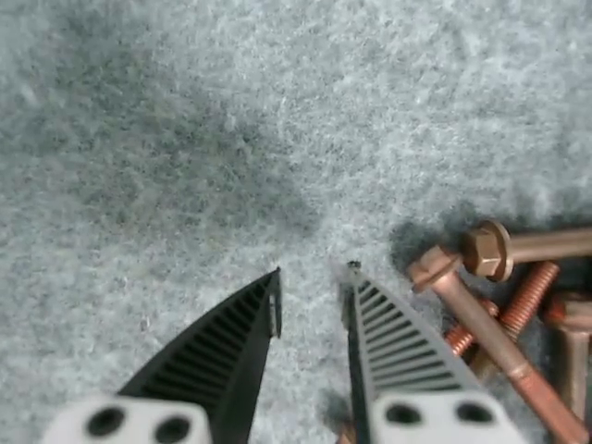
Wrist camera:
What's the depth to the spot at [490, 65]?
142mm
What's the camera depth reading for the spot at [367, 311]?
106mm
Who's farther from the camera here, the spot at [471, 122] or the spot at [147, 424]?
the spot at [471, 122]
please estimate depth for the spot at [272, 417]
150mm
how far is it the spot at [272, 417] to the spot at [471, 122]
125mm
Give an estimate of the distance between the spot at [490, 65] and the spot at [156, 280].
137mm
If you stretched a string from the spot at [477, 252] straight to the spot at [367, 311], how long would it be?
51mm
